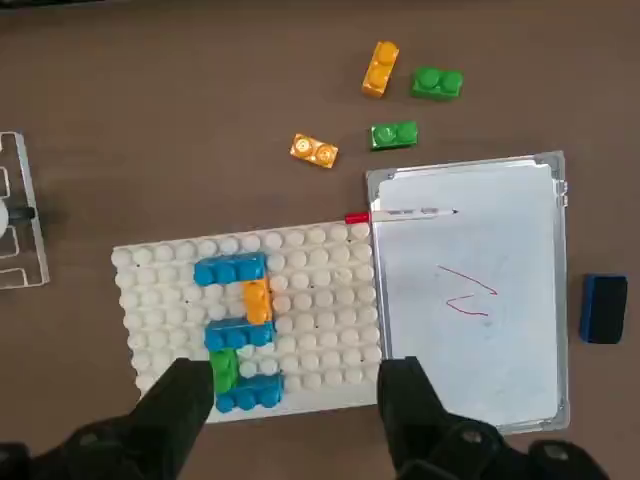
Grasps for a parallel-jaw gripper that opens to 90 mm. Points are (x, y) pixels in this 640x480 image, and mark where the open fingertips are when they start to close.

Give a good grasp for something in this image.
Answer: [[361, 65], [395, 78]]

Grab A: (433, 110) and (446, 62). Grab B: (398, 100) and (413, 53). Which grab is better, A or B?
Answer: A

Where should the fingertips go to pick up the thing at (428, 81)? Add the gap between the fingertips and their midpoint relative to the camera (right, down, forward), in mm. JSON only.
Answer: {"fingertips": [[429, 109], [441, 62]], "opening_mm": 65, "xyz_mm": [159, -224, 543]}

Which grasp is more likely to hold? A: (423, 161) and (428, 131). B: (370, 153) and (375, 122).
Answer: B

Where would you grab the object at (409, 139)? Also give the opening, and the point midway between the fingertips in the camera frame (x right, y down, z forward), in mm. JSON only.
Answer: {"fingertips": [[390, 118], [393, 154]], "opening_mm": 50, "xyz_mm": [98, -153, 551]}

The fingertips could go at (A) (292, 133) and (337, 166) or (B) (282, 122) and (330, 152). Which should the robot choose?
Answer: A

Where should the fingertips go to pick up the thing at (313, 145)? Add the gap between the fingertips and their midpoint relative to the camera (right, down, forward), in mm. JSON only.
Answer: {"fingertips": [[307, 169], [320, 134]], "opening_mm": 51, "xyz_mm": [-13, -131, 551]}

